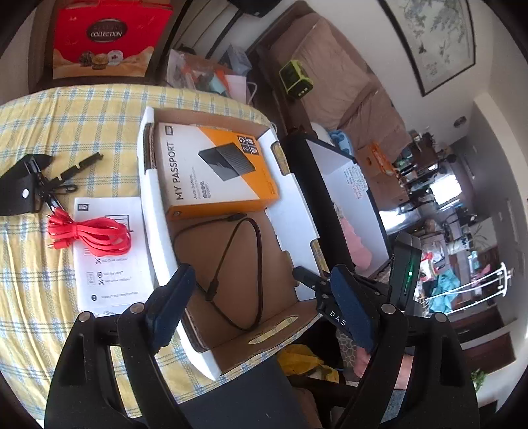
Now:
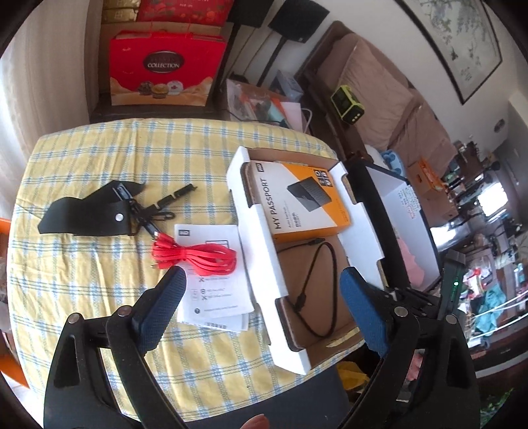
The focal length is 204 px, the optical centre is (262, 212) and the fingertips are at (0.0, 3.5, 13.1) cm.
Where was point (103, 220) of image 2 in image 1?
[11, 197]
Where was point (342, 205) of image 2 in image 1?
[268, 176]
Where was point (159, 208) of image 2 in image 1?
[62, 180]
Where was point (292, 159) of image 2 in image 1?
[212, 123]
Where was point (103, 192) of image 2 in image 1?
[16, 167]
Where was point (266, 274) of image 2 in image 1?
[159, 254]
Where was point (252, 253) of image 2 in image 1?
[149, 228]
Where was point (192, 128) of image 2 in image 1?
[112, 93]
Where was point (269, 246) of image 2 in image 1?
[159, 219]
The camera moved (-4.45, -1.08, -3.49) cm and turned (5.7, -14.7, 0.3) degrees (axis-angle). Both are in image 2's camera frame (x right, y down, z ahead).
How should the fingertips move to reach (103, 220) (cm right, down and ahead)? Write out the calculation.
Same point in image 1: (11, 197)
Lens distortion: too large to triangulate
Depth ≈ 17.1 cm
Right of the camera ≈ -17.1 cm
Down from the camera ≈ 0.8 cm
Offset = (right, down, depth) - fingertips = (-17.1, 0.8, 17.1) - (0.0, 3.5, 13.1) = (-17.1, -2.7, 4.0) cm
Between the fingers? no
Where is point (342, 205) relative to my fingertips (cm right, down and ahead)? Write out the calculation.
Same point in image 1: (268, 176)
Lens distortion: too large to triangulate
Depth ≈ 29.0 cm
Right of the camera ≈ 12.0 cm
Down from the camera ≈ -1.1 cm
Offset = (right, down, depth) - fingertips = (12.0, -1.1, 29.0) - (0.0, 3.5, 13.1) = (12.0, -4.6, 15.9) cm
Between the fingers? no
